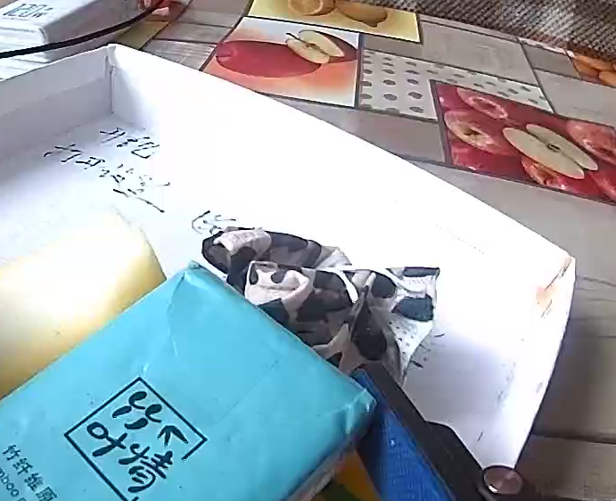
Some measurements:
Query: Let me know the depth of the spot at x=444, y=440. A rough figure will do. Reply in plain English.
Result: From the lens, the spot at x=444, y=440 is about 93 mm away.
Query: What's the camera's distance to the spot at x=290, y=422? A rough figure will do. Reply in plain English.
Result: The photo places the spot at x=290, y=422 at a depth of 93 mm.
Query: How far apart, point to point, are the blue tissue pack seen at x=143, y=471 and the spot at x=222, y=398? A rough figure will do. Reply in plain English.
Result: As the crow flies, the blue tissue pack seen at x=143, y=471 to the spot at x=222, y=398 is 19 mm.
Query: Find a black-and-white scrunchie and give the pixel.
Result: x=321, y=292
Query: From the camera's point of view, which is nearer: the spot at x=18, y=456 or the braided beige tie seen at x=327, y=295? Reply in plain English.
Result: I can't see the braided beige tie here.
